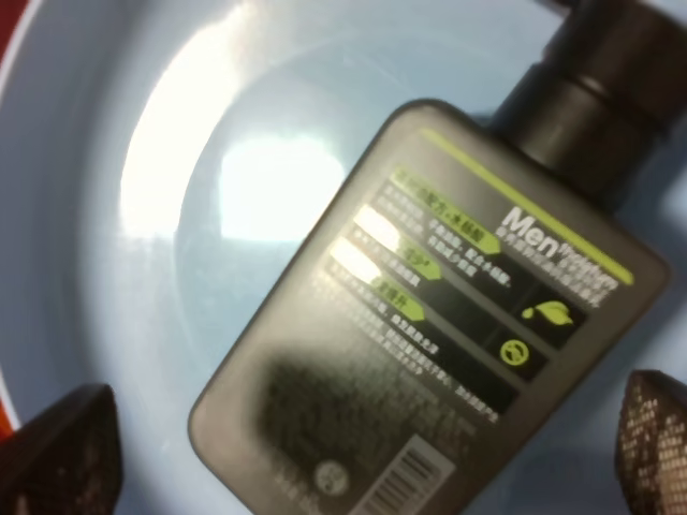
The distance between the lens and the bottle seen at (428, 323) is 129 mm.
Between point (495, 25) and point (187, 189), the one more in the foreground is point (495, 25).
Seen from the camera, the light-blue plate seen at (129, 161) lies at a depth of 188 mm.
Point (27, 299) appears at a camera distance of 187 mm.
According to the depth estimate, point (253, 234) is 181 mm from the camera.
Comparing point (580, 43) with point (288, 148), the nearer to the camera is point (580, 43).
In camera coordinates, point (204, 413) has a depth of 149 mm.
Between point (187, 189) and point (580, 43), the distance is 110 mm.
